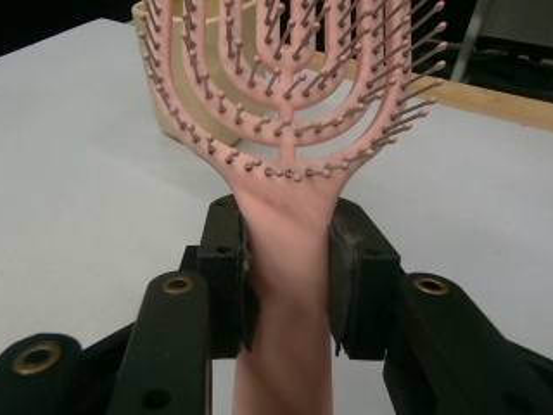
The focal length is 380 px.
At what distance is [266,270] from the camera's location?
0.278 ft

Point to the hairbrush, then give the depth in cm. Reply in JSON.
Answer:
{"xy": [286, 104], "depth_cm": 7.8}

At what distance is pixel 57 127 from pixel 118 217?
157 millimetres

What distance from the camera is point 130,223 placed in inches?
10.26

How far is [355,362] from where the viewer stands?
19.4 centimetres

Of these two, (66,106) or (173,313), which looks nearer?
(173,313)

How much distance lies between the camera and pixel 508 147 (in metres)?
0.33

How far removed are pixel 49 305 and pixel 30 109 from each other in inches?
10.29

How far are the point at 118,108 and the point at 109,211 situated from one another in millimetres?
156

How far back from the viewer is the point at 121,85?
411 mm

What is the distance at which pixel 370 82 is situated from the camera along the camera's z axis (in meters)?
0.08

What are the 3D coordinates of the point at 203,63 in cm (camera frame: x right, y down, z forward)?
(-1.6, -3.1, 7.9)

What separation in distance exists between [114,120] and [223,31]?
1.058ft

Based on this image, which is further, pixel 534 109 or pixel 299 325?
pixel 534 109

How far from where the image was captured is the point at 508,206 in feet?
0.91

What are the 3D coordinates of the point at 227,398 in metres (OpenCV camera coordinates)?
(-0.024, 0.093, 0.180)

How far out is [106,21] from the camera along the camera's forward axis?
0.56 meters

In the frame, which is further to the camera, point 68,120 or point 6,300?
point 68,120
